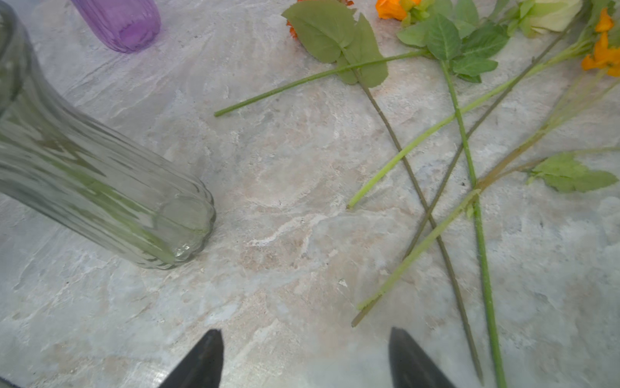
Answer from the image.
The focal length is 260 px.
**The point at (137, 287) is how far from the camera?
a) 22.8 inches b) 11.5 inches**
b)

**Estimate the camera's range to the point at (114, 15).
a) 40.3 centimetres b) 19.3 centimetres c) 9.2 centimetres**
a)

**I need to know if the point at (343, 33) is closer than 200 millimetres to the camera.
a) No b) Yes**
a)

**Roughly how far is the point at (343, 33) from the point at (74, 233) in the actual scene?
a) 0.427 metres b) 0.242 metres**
a)

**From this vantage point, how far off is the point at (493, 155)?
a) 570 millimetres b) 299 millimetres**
b)

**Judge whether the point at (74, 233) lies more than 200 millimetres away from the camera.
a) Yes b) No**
a)

